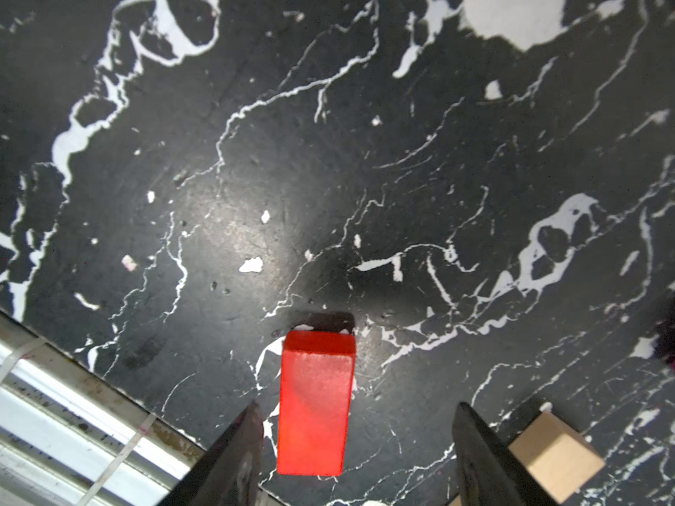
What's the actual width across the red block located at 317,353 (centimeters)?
Best guess: 2.8 centimeters.
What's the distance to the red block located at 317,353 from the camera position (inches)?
About 4.4 inches from the camera.
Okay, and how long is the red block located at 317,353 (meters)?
It measures roughly 0.062 meters.
